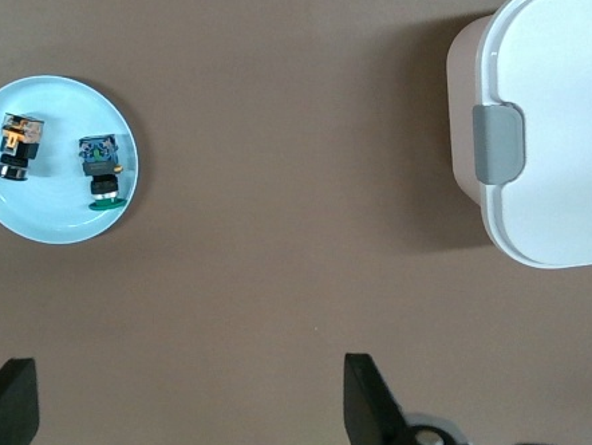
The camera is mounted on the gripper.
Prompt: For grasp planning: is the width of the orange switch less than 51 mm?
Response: Yep.

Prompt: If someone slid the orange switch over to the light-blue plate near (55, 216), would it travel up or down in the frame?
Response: Down.

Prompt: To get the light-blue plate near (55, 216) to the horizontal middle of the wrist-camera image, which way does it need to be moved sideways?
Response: Right.

